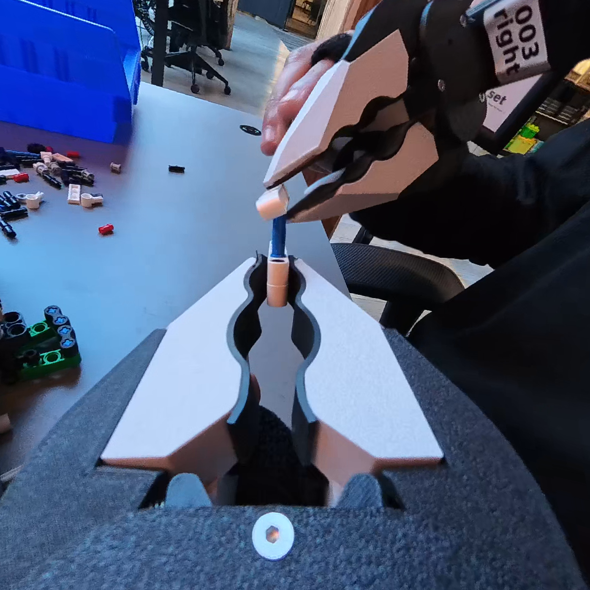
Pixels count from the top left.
Which is the more faraway one, the grey table near <145, 267> or the white beam near <276, 282>?
the grey table
distance the white beam near <276, 282> and the red pin near <106, 229>
Measure in inches. Round it.
around 8 inches
How far from the camera would you say the blue pin near <278, 234> is, in inches? Round it.
around 5 inches
